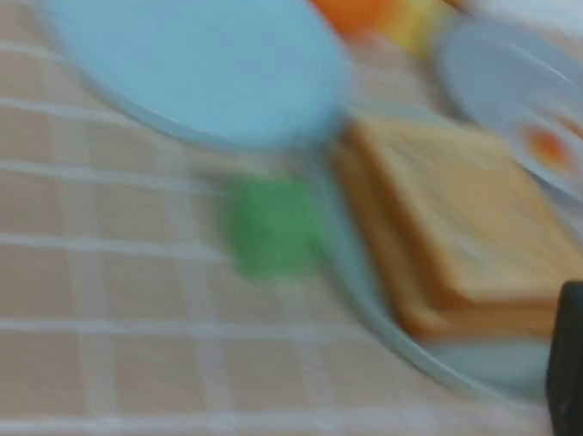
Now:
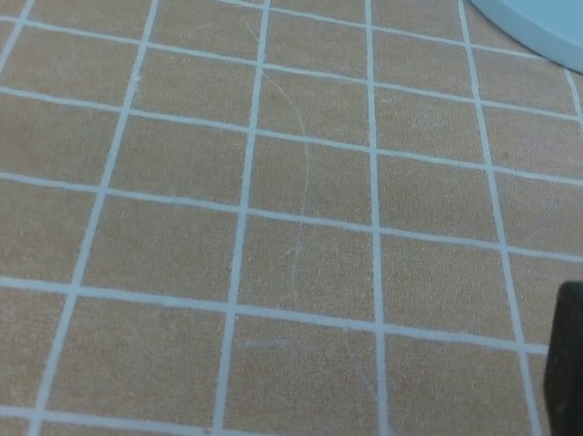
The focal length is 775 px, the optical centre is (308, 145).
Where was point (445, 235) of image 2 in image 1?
[41, 321]
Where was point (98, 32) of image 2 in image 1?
out of view
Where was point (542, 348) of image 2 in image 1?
[116, 420]
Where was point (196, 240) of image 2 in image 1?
out of view
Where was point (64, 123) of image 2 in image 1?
out of view
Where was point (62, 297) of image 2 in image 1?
out of view
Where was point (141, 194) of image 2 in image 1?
out of view
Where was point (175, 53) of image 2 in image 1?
out of view
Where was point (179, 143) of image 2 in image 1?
out of view
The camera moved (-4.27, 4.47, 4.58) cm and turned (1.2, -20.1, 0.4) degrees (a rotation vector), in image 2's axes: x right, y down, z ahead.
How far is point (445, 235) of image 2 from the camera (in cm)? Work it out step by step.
Match in image 1: (41, 321)
Lens distortion: small
With the camera's turn undone = (41, 321) rotated by (-1.2, 20.1, -0.4) degrees = (323, 329)
Disparity in x = 323 - 445 = -122 px
Pixels from centre = 323 - 308 = 15 px
Depth = (focal length · move right - pixels from centre · move ahead) / disparity = (775 · (-4.27) - 15 · 4.58) / (-122) = (-3309.25 - 68.7) / (-122) = -3377.95 / (-122) = 27.7 cm
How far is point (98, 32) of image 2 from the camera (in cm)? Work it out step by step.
Match in image 1: out of view, so can't triangulate
Depth ≈ 31.4 cm
